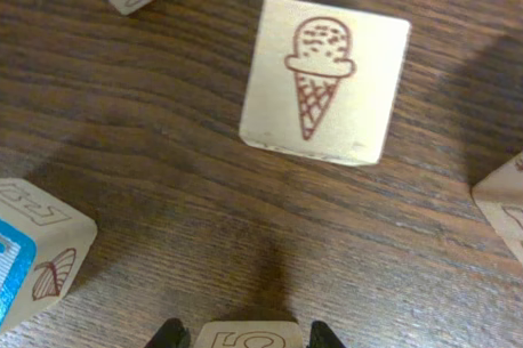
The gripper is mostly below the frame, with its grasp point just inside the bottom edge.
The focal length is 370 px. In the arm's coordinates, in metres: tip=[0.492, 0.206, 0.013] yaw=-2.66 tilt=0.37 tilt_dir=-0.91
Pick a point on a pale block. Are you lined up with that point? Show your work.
Pale block: at (330, 49)
Going straight down, the gripper lands at: (243, 339)
Offset right in the image ~ 0.019 m
Offset up in the image ~ 0.068 m
Image right, in the arm's axes = (cos(yaw), sin(yaw)) = (cos(-2.66), sin(-2.66)) = (-0.886, -0.463)
Image up, in the arm's axes = (-sin(yaw), cos(yaw)) = (0.463, -0.886)
Move = offset right * image right + offset up * image up = 0.019 * (-0.886, -0.463) + 0.068 * (0.463, -0.886) = (0.015, -0.069) m
Target = tip + move = (0.492, 0.206) + (0.015, -0.069) = (0.507, 0.137) m
Length of the move = sqrt(0.015**2 + (-0.069)**2) = 0.071 m
Lined up (within 0.02 m)? 0.071 >= 0.02, so no
